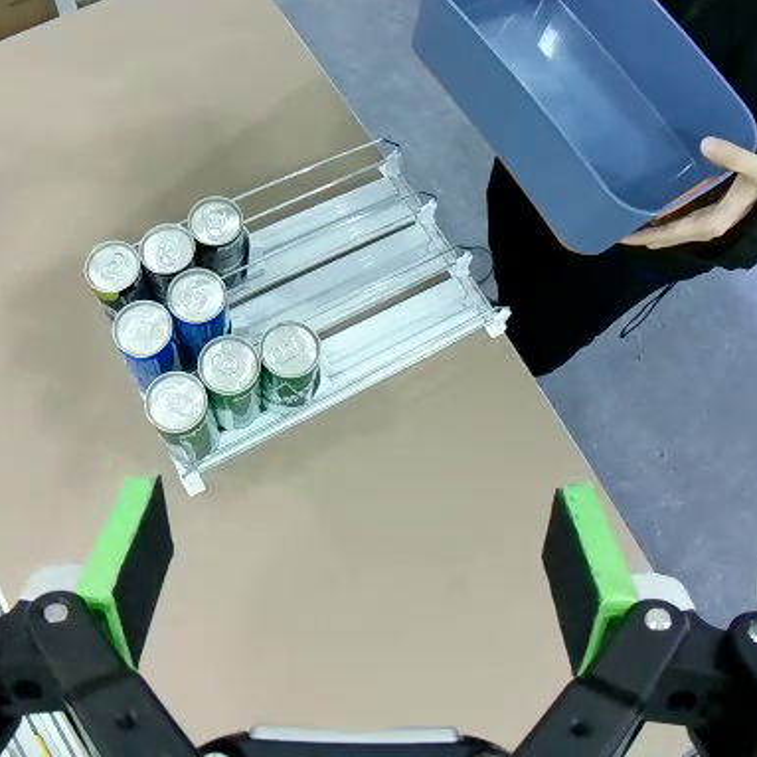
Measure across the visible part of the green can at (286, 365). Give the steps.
True span ~ 4.8 cm
Edge pixels: (261, 365), (319, 365)
Apparent span = 319 - 261 = 58 px
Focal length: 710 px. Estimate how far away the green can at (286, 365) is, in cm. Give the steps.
Depth = focal length * true span / apparent span = 710 * 4.8 / 58 = 58.8 cm
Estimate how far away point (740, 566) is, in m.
1.583
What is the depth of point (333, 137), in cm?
85.4
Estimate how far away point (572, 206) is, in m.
0.532
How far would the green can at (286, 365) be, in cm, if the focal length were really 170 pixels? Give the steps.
Depth = focal length * true span / apparent span = 170 * 4.8 / 58 = 14.1 cm
